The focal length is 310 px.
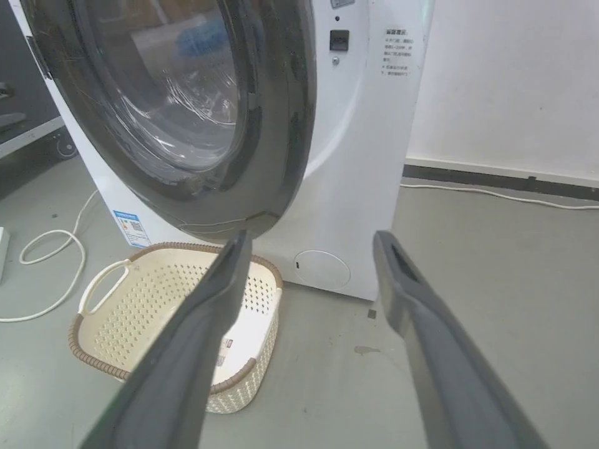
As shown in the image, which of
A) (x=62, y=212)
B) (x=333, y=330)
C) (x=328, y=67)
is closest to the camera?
(x=328, y=67)

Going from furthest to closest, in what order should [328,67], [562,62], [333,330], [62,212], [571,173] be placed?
[62,212] > [571,173] > [562,62] > [333,330] > [328,67]

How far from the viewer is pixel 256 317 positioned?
0.607 m

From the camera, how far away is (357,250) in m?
0.529

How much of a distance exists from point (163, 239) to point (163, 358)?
689mm

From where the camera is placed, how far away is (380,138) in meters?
0.389

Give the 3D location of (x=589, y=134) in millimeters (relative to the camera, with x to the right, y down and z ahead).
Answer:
(760, -236, 754)

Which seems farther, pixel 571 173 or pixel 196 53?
pixel 571 173

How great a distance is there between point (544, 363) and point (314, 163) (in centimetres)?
53.6

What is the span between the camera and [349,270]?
567mm

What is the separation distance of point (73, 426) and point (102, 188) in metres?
0.440

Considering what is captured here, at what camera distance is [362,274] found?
565mm

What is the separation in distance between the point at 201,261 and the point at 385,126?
1.332 feet

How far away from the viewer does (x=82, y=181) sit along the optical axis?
3.581 feet

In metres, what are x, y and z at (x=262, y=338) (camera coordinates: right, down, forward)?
(-0.049, 0.153, 0.411)

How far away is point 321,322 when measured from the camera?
610 mm

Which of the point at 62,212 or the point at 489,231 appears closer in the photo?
the point at 489,231

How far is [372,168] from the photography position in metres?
0.418

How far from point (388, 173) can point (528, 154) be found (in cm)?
68.4

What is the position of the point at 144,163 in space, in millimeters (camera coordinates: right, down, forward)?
(-251, -100, 494)

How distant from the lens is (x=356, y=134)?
0.396 meters

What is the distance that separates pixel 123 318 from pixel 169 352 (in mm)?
570
